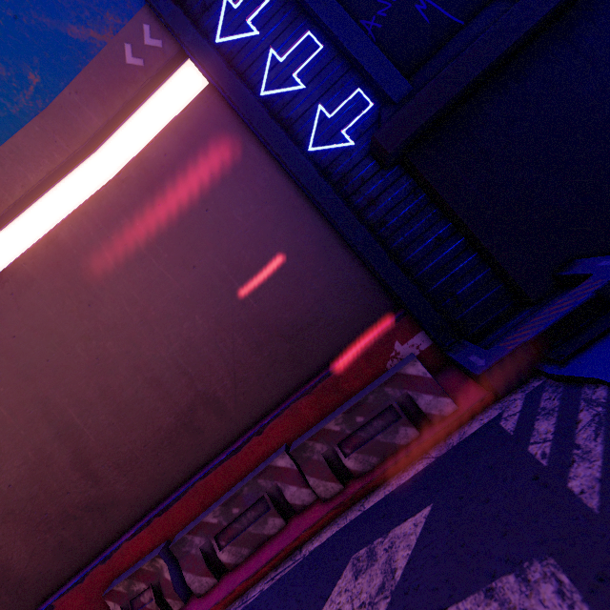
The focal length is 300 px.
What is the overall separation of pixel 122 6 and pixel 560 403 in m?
9.77

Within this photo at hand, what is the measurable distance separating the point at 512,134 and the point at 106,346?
8.87 metres

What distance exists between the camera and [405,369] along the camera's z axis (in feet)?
14.7

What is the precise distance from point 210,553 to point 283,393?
2918 mm

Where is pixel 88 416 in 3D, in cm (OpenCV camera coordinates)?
(-483, 247, 679)

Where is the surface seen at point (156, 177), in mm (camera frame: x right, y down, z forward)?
(-3310, -2842, 6812)

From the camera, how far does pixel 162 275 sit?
683cm

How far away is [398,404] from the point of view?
4.51m

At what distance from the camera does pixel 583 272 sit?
4387 millimetres

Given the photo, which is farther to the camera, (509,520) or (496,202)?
(496,202)

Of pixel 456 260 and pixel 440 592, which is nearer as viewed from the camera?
pixel 440 592

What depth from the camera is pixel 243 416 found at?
6.67 m

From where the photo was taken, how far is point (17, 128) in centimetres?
634

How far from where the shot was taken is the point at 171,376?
22.1 feet

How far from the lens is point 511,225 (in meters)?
5.09

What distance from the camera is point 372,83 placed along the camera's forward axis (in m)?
5.51

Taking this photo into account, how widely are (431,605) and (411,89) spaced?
6.88 m

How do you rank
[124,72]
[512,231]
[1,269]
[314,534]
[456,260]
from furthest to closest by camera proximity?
[1,269]
[124,72]
[456,260]
[512,231]
[314,534]

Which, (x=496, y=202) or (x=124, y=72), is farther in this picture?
(x=124, y=72)

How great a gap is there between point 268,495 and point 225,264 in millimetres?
4510

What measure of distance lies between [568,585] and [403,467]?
7.54 feet

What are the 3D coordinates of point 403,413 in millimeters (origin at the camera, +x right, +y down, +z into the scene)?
(1429, 1567, 4418)

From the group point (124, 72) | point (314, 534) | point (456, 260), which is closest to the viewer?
point (314, 534)
